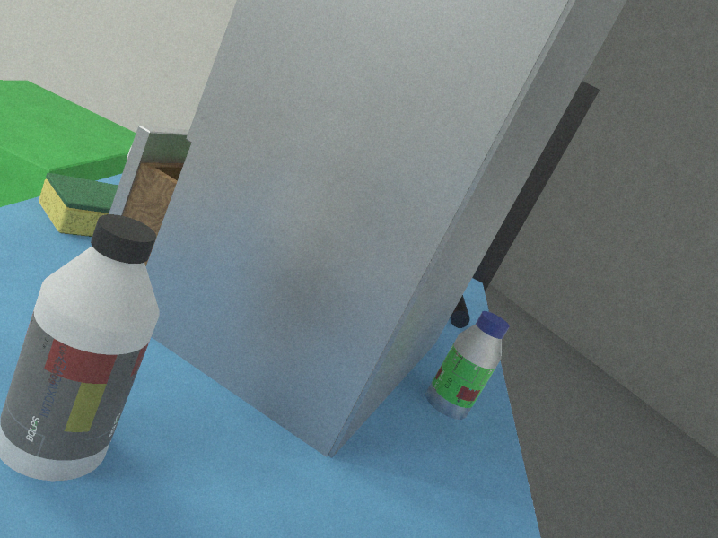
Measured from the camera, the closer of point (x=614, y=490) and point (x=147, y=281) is point (x=147, y=281).
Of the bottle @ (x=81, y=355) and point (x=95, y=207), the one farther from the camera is point (x=95, y=207).
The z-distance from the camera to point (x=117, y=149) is 185cm.
